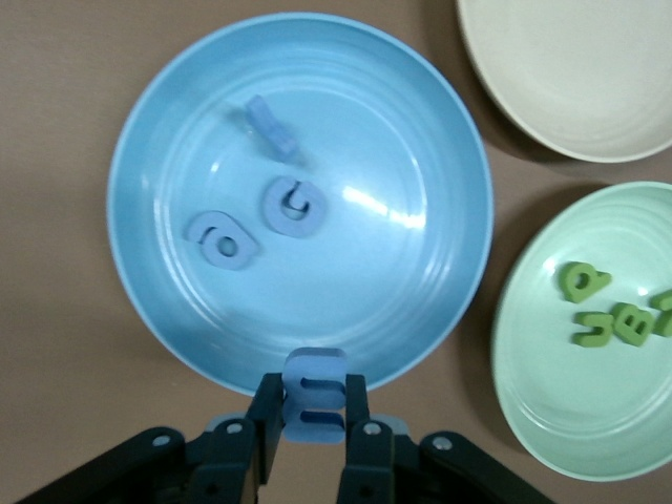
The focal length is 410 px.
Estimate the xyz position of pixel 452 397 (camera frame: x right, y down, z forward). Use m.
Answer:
(0.074, 0.093, 0.267)

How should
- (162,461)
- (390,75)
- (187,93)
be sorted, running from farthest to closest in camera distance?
(390,75) > (187,93) > (162,461)

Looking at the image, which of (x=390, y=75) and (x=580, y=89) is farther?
(x=580, y=89)

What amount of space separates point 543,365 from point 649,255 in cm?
10.7

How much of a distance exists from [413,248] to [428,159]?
5.2cm

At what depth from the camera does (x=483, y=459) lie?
10.4cm

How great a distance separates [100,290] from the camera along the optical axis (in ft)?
0.702

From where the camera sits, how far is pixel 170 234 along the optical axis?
21.1 centimetres

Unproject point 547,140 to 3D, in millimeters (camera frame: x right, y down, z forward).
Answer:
(118, -66, 229)

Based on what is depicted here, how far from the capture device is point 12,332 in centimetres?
20.8

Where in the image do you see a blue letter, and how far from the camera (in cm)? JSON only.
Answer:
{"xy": [315, 393], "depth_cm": 14.8}

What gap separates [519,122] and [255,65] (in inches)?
5.72

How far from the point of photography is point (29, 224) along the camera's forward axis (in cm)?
20.3

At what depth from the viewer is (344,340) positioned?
0.239m

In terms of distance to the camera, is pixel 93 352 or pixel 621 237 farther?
pixel 621 237

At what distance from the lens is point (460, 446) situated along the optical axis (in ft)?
0.356

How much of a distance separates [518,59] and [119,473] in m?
0.277

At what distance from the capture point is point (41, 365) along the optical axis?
0.697ft
